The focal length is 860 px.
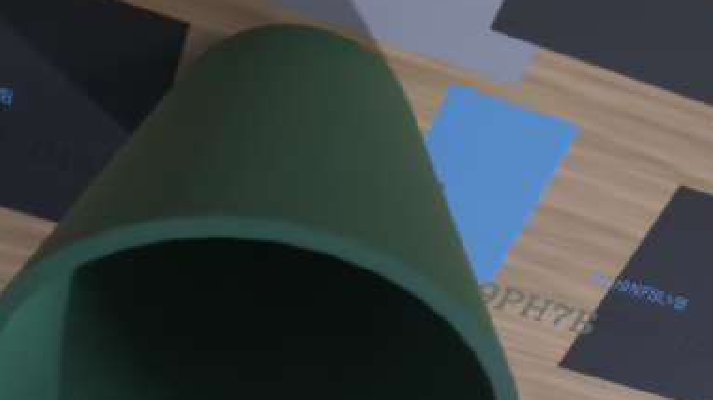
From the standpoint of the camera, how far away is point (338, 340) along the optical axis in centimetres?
17.9

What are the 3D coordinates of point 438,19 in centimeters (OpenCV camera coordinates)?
(1.7, -3.7, 17.6)

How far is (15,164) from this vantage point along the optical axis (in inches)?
7.81

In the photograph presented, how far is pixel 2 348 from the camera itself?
0.399 feet

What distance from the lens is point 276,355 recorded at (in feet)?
0.587

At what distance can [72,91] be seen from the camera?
187 millimetres

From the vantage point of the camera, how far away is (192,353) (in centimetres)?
17.3

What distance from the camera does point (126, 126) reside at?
19.2 cm

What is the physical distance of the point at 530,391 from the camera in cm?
23.7

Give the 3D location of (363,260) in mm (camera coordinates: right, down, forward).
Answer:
(1, 7, 105)
